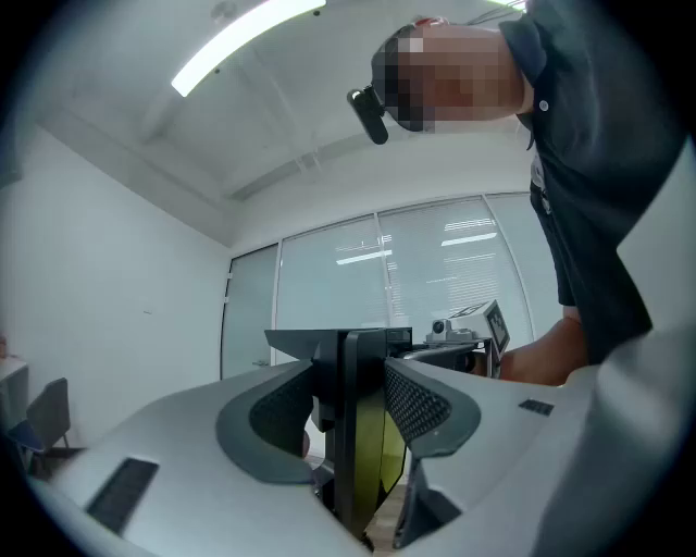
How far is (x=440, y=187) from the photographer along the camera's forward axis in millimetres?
1273

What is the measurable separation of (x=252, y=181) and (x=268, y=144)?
1.834 feet

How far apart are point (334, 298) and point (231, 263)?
1.678m

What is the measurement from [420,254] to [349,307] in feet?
2.260

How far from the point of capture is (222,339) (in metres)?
1.679

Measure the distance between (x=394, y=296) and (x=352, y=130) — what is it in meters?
1.822

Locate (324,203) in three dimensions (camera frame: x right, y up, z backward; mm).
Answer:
(-252, 823, -1658)

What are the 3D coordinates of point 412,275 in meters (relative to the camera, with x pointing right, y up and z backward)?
(0.479, 0.035, -1.170)

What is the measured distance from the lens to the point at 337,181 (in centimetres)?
170.5

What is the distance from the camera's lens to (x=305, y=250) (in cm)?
157.6

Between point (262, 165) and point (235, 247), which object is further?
point (235, 247)

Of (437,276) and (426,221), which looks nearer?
(437,276)

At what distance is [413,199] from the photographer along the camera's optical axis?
1.329 meters

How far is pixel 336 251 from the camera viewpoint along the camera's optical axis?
57.10 inches

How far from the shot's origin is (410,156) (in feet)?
4.885

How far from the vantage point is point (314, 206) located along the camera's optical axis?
169.8 cm

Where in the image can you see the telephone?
(348, 375)

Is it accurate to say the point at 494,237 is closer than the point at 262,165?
Yes
